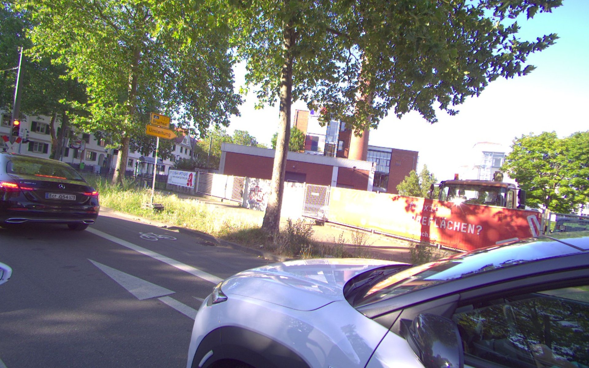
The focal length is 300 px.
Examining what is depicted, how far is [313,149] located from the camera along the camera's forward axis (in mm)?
54336

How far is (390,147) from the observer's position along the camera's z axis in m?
62.3

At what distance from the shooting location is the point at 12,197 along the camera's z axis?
16.7 ft

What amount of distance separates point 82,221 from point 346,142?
196ft

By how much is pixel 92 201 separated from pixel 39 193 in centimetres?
85

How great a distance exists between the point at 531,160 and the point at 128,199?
29383mm

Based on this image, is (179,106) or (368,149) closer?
(179,106)

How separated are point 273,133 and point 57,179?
4988 centimetres

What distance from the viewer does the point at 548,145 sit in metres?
24.2

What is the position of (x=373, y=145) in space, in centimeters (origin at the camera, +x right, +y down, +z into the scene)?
(1598, -929, 6244)

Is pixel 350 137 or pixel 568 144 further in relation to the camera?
pixel 350 137

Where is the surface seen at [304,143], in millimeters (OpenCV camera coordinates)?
(1508, -8249, 53838)

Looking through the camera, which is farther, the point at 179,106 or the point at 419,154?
the point at 419,154

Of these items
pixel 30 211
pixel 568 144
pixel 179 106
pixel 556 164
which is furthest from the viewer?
pixel 556 164

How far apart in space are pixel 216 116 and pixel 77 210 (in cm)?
1607

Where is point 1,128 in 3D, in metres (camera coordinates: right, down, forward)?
(-42.27, -8.75, 43.45)

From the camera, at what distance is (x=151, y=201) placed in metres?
12.6

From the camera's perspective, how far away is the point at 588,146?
22689mm

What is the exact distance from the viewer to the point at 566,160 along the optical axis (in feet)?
74.9

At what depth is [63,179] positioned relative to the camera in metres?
6.02

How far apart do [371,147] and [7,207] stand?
61850 mm

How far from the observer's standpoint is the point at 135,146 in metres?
66.5

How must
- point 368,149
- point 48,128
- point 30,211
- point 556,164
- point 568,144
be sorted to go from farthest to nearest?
1. point 368,149
2. point 48,128
3. point 556,164
4. point 568,144
5. point 30,211
